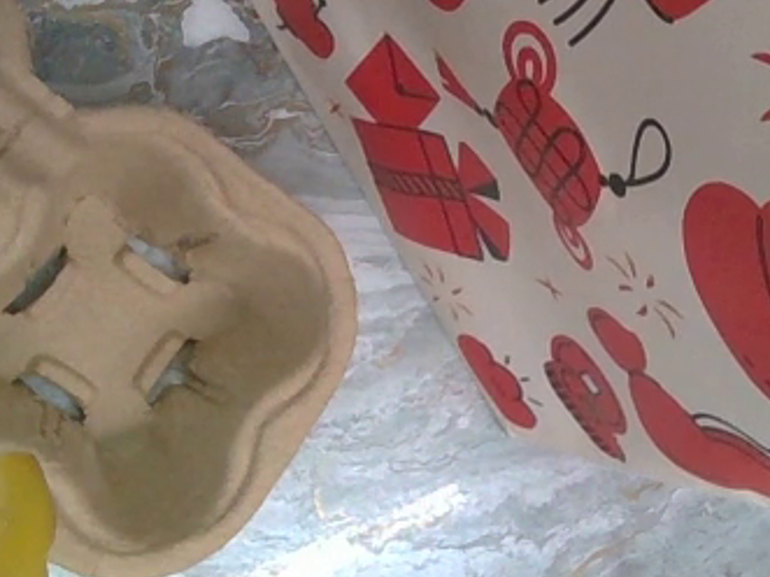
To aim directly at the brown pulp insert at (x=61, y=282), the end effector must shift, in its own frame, down.
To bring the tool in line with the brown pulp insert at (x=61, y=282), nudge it left.
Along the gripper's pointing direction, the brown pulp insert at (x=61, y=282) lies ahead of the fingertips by 14.4 centimeters.
